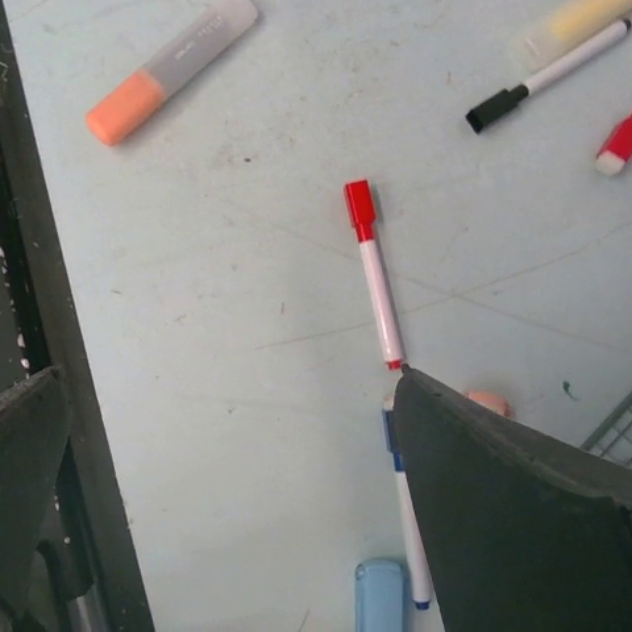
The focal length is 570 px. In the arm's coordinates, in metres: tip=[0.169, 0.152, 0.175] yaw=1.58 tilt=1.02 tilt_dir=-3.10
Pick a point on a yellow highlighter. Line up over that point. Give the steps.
Yellow highlighter: pixel (551, 46)
Spot straight below the gripper: (249, 384)
Offset right in the picture ≈ 0.170 m
Offset up in the picture ≈ 0.186 m
Picture right, in the arm's axes = (cos(yaw), sin(yaw)) = (cos(1.58), sin(1.58)) = (-0.009, 1.000)
Picture up, in the arm's axes = (-sin(yaw), cos(yaw)) = (-1.000, -0.009)
Move = offset right · picture right + offset up · picture up = 0.170 · (-0.009, 1.000) + 0.186 · (-1.000, -0.009) = (-0.188, 0.168) m
New position = tip + move = (0.169, 0.152) + (-0.188, 0.168) = (-0.019, 0.320) m
Length of the move = √((-0.188)² + 0.168²) = 0.252 m
Lined up already (within 0.02 m)? 0.252 ≥ 0.02, so no
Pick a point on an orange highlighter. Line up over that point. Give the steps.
Orange highlighter: pixel (144, 91)
Spot straight below the gripper: (249, 384)
Offset right in the picture ≈ -0.059 m
Offset up in the picture ≈ 0.163 m
Picture right, in the arm's axes = (cos(yaw), sin(yaw)) = (cos(1.58), sin(1.58)) = (-0.009, 1.000)
Picture up, in the arm's axes = (-sin(yaw), cos(yaw)) = (-1.000, -0.009)
Move = offset right · picture right + offset up · picture up = -0.059 · (-0.009, 1.000) + 0.163 · (-1.000, -0.009) = (-0.162, -0.060) m
New position = tip + move = (0.169, 0.152) + (-0.162, -0.060) = (0.007, 0.092) m
Length of the move = √((-0.162)² + (-0.060)²) = 0.173 m
Lined up already (within 0.02 m)? 0.173 ≥ 0.02, so no
